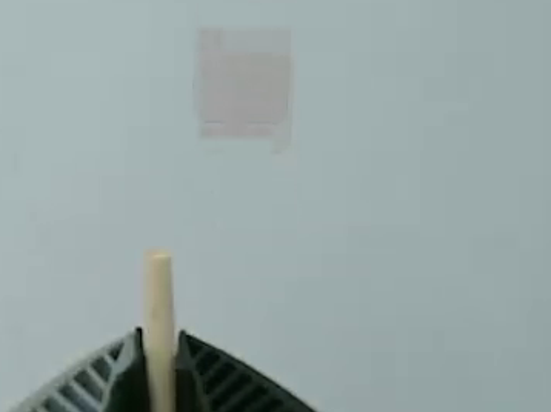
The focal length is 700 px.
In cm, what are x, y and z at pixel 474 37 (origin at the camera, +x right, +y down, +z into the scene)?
(13.4, -11.4, 49.4)

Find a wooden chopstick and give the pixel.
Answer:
(157,286)

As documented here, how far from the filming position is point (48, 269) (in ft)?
1.358

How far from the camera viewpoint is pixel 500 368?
55.5 cm

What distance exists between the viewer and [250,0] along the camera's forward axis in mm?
430

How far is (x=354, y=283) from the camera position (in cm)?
49.0

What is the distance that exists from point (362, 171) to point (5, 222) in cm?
23.1

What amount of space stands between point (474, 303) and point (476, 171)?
0.099 meters

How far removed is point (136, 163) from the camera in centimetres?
42.1

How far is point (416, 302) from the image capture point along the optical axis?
1.681ft

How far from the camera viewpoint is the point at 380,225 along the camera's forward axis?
48.9cm

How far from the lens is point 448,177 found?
0.503m

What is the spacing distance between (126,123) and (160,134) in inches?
0.85

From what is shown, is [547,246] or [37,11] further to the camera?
[547,246]

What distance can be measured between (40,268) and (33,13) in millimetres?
148

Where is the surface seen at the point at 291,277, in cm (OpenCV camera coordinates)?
(1.1, 4.8, 47.1)
